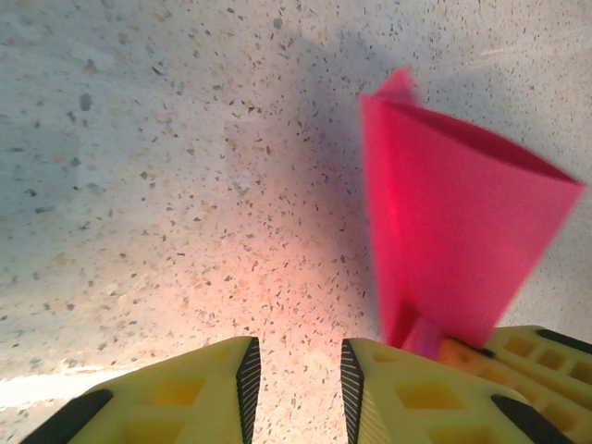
The spot at pixel x=255, y=280 is at a depth of 164 millimeters.
As the crow flies, the spot at pixel x=122, y=170 to the paper plane located at x=462, y=240 is 121 millimeters.
The photo places the paper plane located at x=462, y=240 at a depth of 124 millimeters.
The photo places the spot at pixel x=469, y=175 at a depth of 107 millimeters.
